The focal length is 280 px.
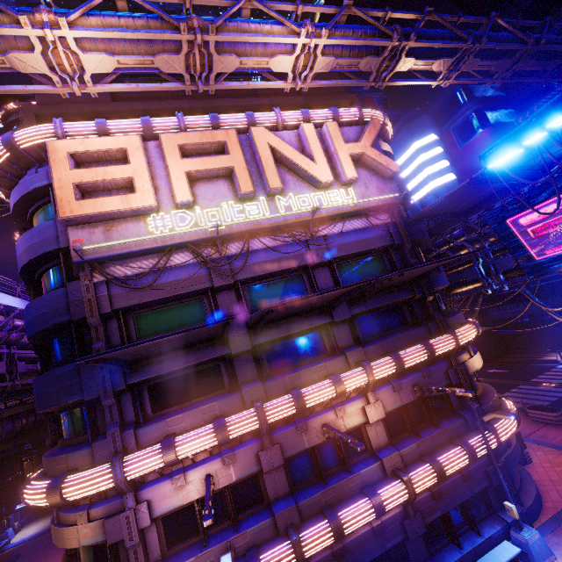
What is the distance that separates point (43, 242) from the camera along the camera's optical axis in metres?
11.5

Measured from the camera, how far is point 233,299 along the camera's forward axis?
13008 millimetres

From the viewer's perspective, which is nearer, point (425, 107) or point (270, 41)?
point (270, 41)

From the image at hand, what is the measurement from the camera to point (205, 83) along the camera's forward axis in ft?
42.8

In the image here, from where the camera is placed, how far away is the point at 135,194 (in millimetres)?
11016

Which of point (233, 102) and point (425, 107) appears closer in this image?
point (233, 102)

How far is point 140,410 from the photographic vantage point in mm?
10758

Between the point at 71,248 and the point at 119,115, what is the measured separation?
371 inches

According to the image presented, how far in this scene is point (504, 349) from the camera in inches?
1607

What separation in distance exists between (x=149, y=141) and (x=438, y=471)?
61.9 ft

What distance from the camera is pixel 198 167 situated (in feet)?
39.3

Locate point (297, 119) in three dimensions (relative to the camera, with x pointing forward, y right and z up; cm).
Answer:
(1523, 88, 873)

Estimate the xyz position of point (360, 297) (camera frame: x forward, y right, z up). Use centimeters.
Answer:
(1302, 368, -75)

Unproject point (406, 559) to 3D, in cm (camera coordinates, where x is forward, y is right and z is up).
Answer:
(1198, 534, -1189)

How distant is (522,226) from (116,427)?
67.6 ft

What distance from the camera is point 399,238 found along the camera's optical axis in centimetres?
1559

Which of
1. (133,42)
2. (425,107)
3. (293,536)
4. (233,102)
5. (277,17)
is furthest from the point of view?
(425,107)

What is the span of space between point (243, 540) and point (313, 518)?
108 inches

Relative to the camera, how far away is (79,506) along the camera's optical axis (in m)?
9.91

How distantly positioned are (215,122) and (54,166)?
7102mm

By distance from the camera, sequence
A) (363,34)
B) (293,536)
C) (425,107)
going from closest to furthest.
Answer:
(293,536) < (363,34) < (425,107)

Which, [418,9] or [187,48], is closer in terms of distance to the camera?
[187,48]

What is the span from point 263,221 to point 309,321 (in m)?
5.09
